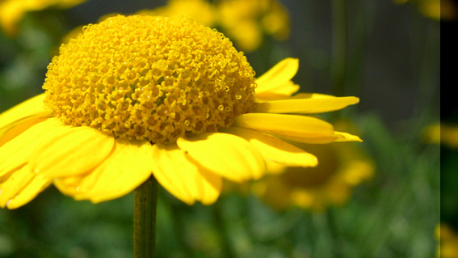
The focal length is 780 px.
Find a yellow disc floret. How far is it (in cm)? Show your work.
Location: (149, 78)
Opposite edges: (47, 78), (254, 80)
Span in pixels = sqrt((254 - 47)**2 + (80 - 78)**2) = 207 px
True span ~ 1.7 cm
Distance from the camera = focal length * true span / span in pixels = 780 * 1.7 / 207 = 6.4 cm
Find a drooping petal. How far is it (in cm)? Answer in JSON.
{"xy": [306, 104], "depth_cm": 6.5}
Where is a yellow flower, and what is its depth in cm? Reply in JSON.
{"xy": [151, 116], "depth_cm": 6.2}
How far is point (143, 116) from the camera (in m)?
0.062
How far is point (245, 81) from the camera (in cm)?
6.6
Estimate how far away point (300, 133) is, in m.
0.062
